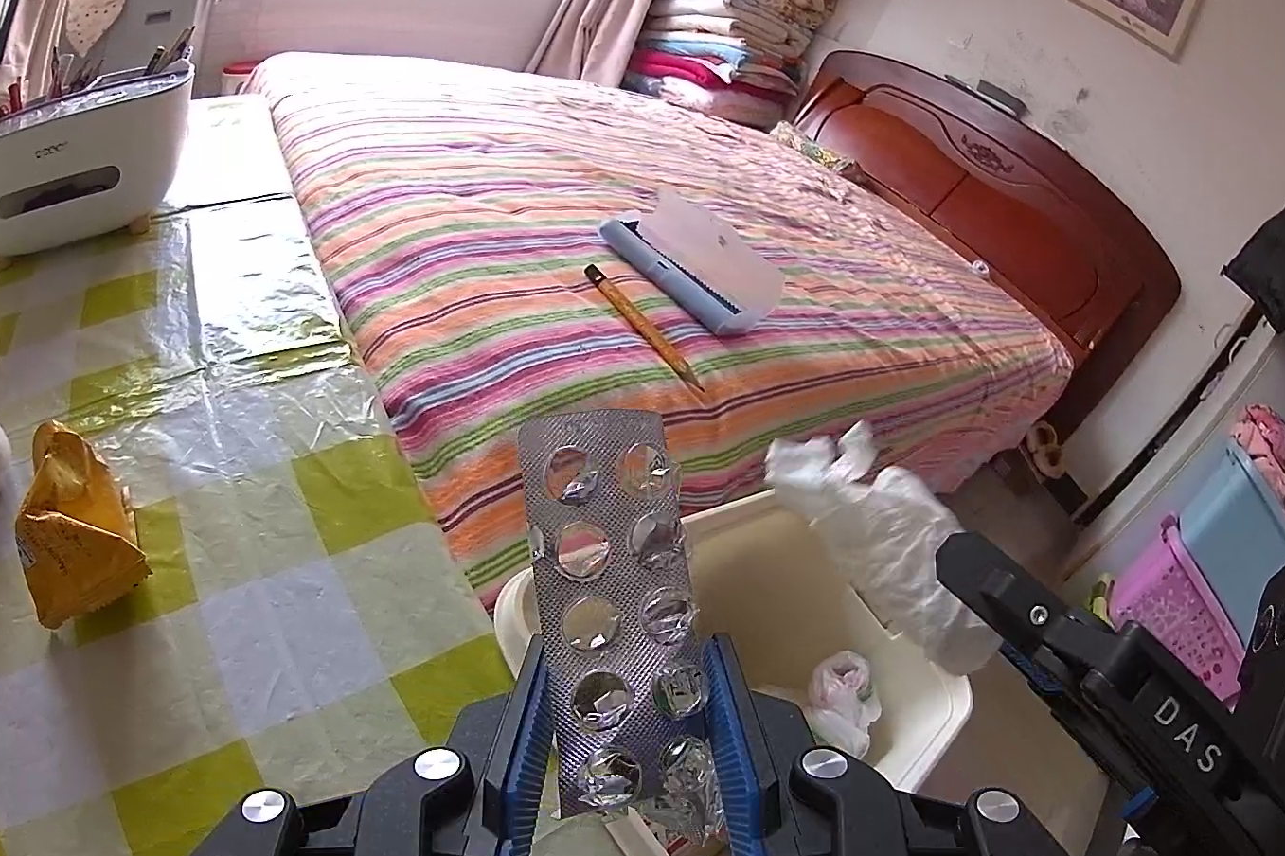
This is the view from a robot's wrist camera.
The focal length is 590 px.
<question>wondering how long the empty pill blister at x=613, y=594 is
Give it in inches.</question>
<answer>3.3 in.</answer>
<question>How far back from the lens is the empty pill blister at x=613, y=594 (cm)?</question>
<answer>11.2 cm.</answer>
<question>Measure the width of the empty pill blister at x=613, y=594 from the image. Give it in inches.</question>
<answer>1.2 in.</answer>
